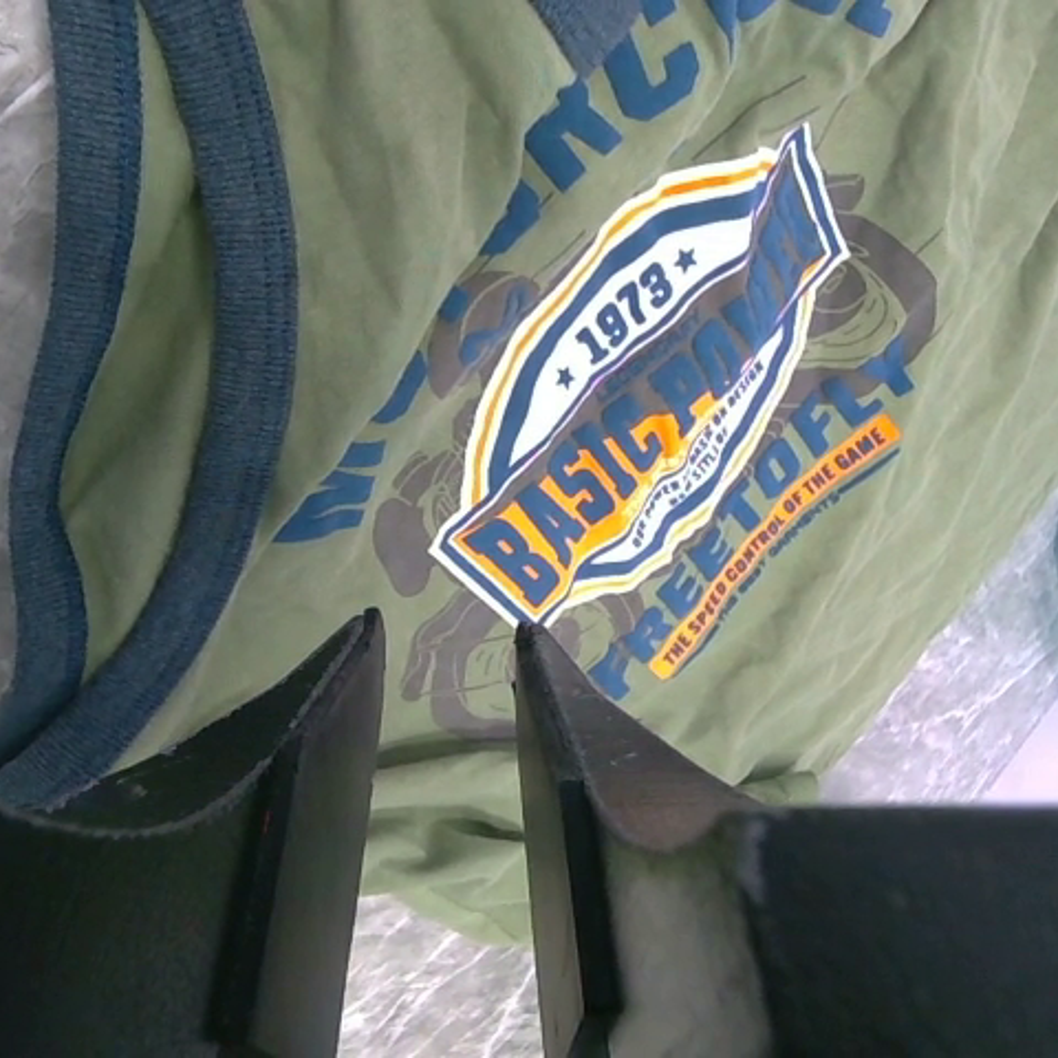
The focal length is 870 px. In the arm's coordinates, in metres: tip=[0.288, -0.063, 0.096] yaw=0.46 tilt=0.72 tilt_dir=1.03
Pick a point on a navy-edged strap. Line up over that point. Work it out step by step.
Navy-edged strap: at (203, 34)
Spot straight below the gripper: (293, 501)
Offset right in the image ≈ -0.004 m
Offset up in the image ≈ 0.091 m
Image right, in the arm's axes = (cos(yaw), sin(yaw)) = (cos(0.46), sin(0.46)) = (0.896, 0.444)
Image up, in the arm's axes = (-sin(yaw), cos(yaw)) = (-0.444, 0.896)
Move = offset right × image right + offset up × image up = -0.004 × (0.896, 0.444) + 0.091 × (-0.444, 0.896) = (-0.044, 0.080) m
New position = tip + move = (0.288, -0.063) + (-0.044, 0.080) = (0.244, 0.017) m
Distance to move = √((-0.044)² + 0.080²) = 0.091 m
Already lined up (within 0.02 m)? 0.091 ≥ 0.02, so no
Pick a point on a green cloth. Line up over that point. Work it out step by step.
Green cloth: at (966, 353)
Spot straight below the gripper: (293, 501)
Offset right in the image ≈ 0.330 m
Offset up in the image ≈ -0.030 m (measured parallel to the ground, though from here the point appears above the landing spot)
Image right, in the arm's axes = (cos(yaw), sin(yaw)) = (cos(0.46), sin(0.46)) = (0.896, 0.444)
Image up, in the arm's axes = (-sin(yaw), cos(yaw)) = (-0.444, 0.896)
Move = offset right × image right + offset up × image up = 0.330 × (0.896, 0.444) + (-0.030) × (-0.444, 0.896) = (0.309, 0.120) m
New position = tip + move = (0.288, -0.063) + (0.309, 0.120) = (0.597, 0.057) m
Distance to move = √(0.309² + 0.120²) = 0.331 m
Already lined up (within 0.02 m)? 0.331 ≥ 0.02, so no
